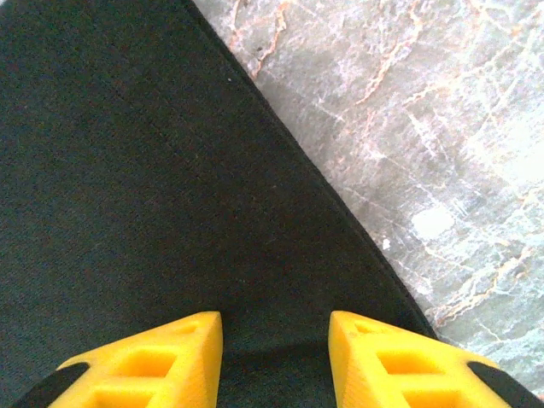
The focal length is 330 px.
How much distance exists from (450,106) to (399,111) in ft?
0.04

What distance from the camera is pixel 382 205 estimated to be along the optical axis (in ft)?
0.29

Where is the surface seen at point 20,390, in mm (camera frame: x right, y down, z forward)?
(-85, 63, 113)

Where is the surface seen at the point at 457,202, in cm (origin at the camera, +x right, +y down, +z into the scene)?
(5.0, 0.0, 8.8)

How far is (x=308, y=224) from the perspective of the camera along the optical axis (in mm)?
88

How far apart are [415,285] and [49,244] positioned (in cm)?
10.5

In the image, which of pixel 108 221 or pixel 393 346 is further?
pixel 108 221

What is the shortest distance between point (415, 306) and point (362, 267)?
0.02m

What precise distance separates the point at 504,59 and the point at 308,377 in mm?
101

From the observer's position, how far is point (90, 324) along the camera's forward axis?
0.10 meters

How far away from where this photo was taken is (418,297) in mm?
97

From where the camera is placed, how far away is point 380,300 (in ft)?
0.30

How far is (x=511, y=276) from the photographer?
0.10 m

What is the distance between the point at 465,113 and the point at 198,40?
6.7cm

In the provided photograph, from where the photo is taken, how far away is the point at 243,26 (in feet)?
0.25

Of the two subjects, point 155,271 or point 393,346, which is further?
point 155,271

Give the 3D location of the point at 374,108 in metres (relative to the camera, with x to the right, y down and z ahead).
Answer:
(0.025, -0.023, 0.082)

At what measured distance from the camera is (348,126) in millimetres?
83

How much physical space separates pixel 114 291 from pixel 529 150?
120 mm

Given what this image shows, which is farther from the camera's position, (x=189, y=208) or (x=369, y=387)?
(x=189, y=208)

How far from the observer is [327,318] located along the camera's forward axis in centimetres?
9.6
